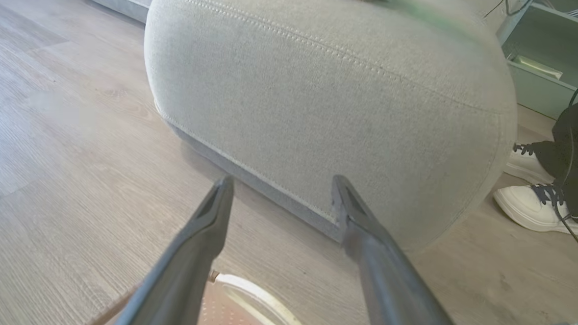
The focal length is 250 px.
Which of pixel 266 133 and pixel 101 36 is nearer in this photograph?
pixel 266 133

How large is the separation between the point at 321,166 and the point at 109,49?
96.2cm

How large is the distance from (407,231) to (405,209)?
0.135 feet

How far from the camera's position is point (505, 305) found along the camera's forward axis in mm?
454

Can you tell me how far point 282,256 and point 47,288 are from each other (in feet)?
1.150

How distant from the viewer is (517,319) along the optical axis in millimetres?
439

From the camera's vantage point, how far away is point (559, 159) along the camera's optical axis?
0.656m

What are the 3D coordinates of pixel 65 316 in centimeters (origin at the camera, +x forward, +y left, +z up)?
(33.0, 30.4, -21.0)

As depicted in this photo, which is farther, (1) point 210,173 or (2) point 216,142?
(1) point 210,173

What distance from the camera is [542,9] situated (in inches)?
42.40

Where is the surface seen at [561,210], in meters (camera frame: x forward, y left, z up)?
(0.596, -0.683, -0.123)

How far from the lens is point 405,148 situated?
0.263 meters

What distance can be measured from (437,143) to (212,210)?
243mm

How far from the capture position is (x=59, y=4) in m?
1.077

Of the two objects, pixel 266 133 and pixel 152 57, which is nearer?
pixel 266 133

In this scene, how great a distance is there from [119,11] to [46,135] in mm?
814

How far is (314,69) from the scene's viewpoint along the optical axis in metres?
0.278

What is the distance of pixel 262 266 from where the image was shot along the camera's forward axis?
16.94 inches

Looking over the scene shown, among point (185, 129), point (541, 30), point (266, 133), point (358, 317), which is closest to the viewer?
point (266, 133)

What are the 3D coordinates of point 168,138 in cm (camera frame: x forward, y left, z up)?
(60.9, 29.4, 6.0)

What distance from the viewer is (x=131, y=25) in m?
1.037

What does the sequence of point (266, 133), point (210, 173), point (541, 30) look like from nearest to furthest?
point (266, 133) → point (210, 173) → point (541, 30)

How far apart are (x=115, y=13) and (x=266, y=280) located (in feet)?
4.487
